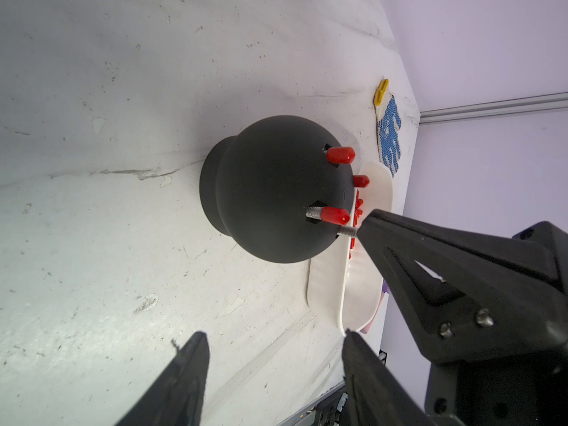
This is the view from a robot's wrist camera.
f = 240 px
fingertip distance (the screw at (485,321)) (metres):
0.09
